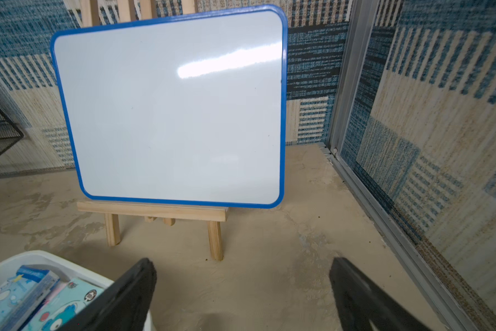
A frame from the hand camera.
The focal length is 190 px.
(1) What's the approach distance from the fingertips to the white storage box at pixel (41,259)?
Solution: 9.8 cm
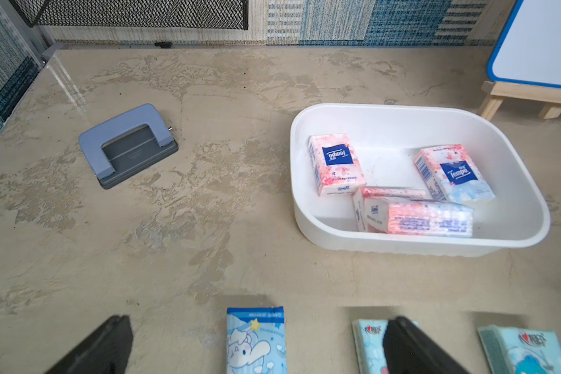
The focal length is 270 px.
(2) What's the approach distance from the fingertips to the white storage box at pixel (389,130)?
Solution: 26.6 cm
